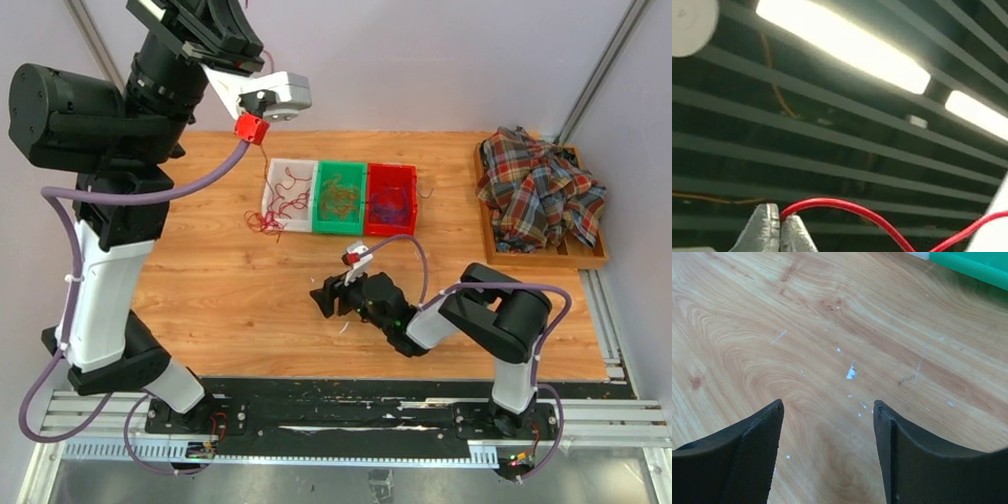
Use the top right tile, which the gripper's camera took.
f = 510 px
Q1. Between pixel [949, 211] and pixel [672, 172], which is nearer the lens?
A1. pixel [672, 172]

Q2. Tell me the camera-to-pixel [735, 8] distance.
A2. 1.59 m

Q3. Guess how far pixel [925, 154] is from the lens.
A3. 2.78 m

